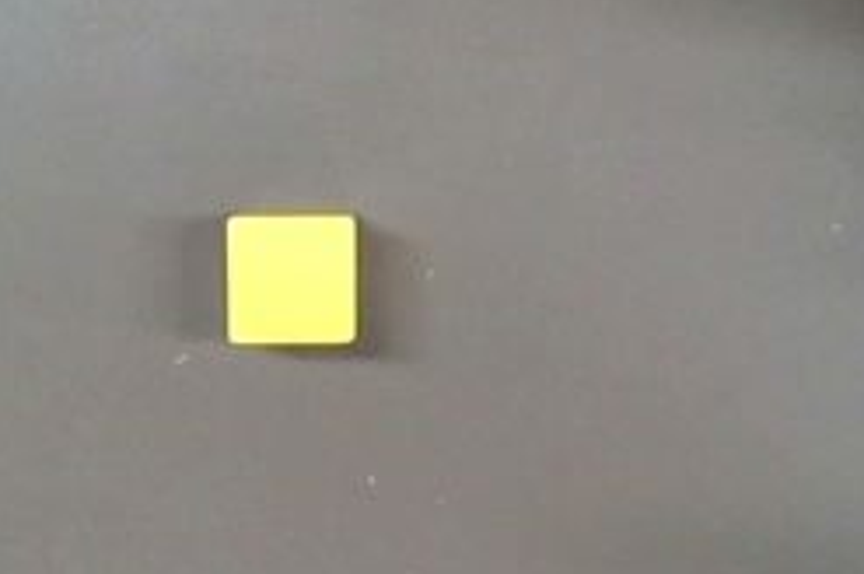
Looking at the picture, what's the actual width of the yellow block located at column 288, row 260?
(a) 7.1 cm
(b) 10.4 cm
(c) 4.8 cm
(c)
